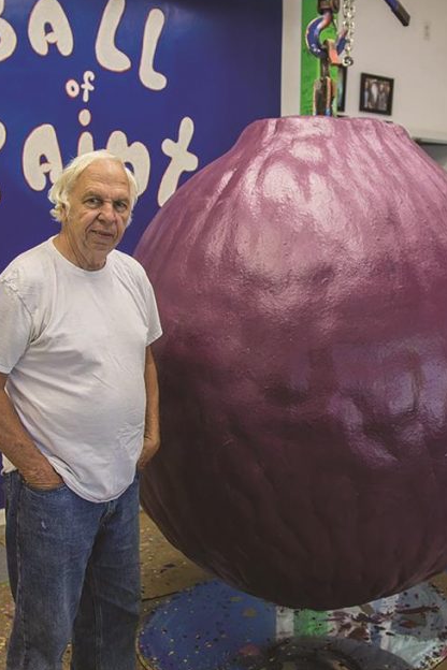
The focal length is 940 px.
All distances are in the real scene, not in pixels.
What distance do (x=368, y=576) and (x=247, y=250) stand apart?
0.72 m

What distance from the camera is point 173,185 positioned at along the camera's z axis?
429cm

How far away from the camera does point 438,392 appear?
1.82 metres

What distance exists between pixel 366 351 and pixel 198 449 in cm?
41

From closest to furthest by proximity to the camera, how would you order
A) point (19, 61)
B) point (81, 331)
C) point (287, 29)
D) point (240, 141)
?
point (81, 331)
point (240, 141)
point (19, 61)
point (287, 29)

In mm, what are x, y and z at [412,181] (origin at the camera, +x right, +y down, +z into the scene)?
(390, -316, 1945)

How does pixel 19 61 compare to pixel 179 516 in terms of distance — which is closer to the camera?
pixel 179 516

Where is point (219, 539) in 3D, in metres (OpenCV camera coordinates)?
(-0.01, 0.43, 1.97)

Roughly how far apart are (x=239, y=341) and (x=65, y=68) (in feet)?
7.85

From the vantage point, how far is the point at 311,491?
1.83 metres

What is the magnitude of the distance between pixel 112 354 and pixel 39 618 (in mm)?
515

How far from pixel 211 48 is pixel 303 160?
8.56 ft

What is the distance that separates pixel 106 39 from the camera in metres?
3.98

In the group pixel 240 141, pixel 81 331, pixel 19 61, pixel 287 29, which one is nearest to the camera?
pixel 81 331

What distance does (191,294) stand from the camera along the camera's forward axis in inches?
76.2

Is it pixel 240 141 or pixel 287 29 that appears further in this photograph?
pixel 287 29

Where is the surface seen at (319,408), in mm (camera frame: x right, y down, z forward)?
(183, 140, 1782)

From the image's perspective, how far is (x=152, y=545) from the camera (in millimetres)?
3391

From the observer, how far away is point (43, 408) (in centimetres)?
173

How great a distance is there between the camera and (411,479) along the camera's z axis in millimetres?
1827

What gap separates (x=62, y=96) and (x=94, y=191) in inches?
88.1

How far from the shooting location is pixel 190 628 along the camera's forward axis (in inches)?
104

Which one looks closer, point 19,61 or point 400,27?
point 19,61
